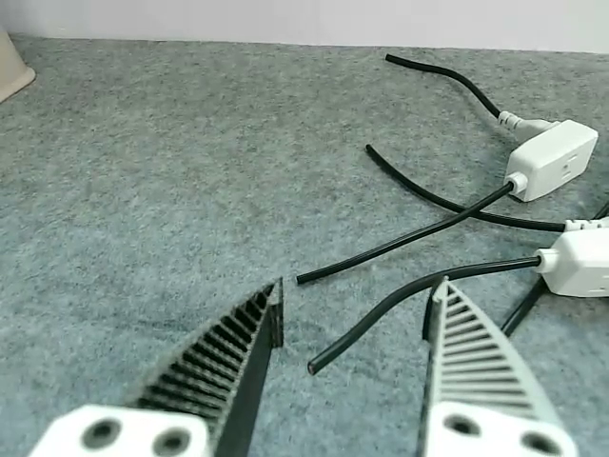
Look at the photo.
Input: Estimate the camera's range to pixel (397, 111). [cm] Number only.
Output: 31.0
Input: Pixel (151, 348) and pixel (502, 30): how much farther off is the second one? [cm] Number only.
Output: 15.2
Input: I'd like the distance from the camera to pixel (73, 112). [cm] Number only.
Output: 34.2
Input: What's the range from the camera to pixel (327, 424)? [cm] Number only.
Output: 17.0
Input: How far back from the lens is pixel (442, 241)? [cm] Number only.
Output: 22.7
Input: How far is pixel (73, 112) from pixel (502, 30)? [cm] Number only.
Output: 35.0
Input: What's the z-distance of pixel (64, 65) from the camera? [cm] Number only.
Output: 40.0
